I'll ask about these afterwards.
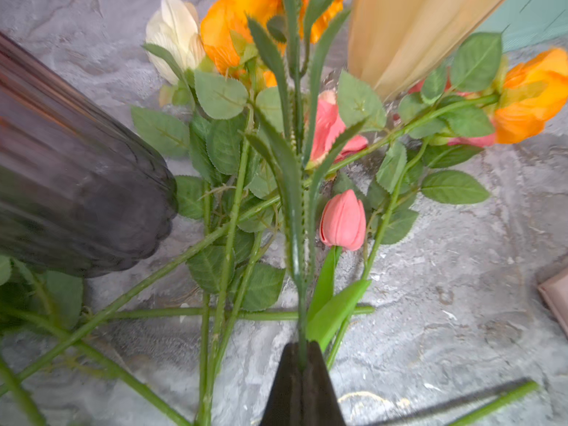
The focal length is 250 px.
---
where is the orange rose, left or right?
Right
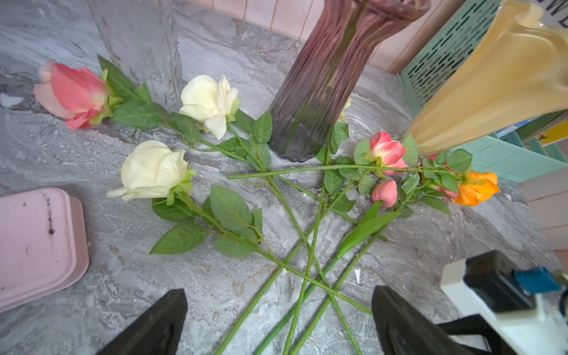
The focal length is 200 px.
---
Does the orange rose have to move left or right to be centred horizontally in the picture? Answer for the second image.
Left
